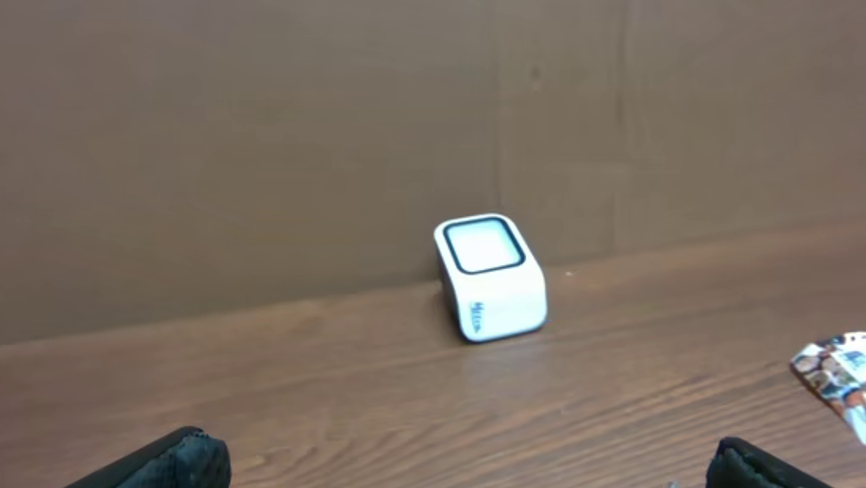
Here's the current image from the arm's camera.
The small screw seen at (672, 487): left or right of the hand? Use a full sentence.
For alignment with the small screw seen at (672, 487), the direction of travel is right.
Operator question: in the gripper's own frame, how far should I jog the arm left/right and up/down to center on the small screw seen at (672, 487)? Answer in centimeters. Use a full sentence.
To center the small screw seen at (672, 487) on the tool axis, the gripper moves 14.2 centimeters to the right and 20.4 centimeters down.
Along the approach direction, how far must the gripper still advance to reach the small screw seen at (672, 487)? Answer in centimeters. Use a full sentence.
The forward offset of the small screw seen at (672, 487) from the gripper's fingertips along the tool axis is 17.4 centimeters.
